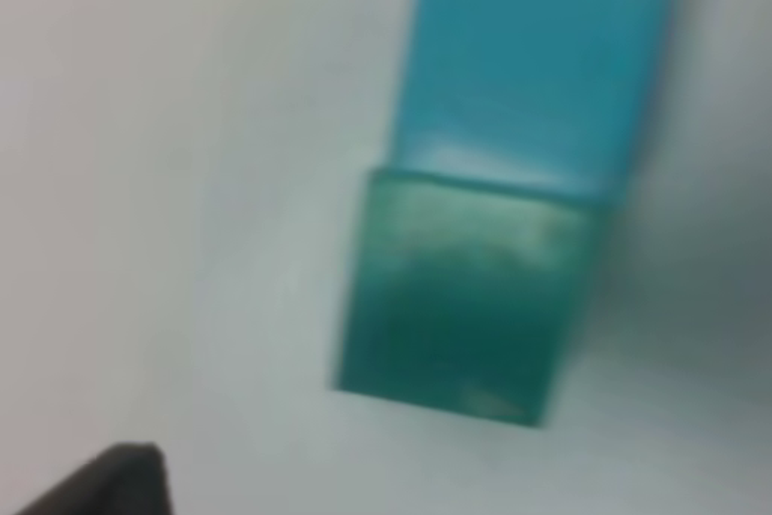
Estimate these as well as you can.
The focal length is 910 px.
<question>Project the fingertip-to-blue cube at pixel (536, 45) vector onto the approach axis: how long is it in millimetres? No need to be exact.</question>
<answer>approx. 51 mm</answer>
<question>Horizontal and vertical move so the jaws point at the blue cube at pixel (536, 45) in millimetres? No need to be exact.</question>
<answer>8 mm to the right, then 47 mm up</answer>
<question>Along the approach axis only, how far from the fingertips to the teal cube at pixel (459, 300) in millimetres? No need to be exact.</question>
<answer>approx. 41 mm</answer>
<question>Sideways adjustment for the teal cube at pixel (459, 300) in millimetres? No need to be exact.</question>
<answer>5 mm to the left</answer>
